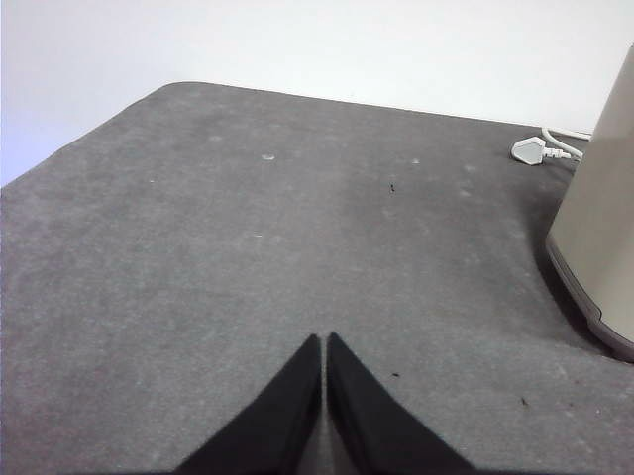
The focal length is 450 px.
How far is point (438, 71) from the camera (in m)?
0.690
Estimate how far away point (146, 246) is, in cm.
35.1
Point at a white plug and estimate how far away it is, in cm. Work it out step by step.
Position in the image: (529, 150)
Edge pixels: (537, 137), (542, 162)
Size in pixels = √((542 - 537)² + (162 - 137)²) = 25 px
Real size ≈ 3.2 cm
Distance = focal length × real size / size in pixels = 450 × 3.2 / 25 = 57.6 cm
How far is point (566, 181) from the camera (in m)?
0.537
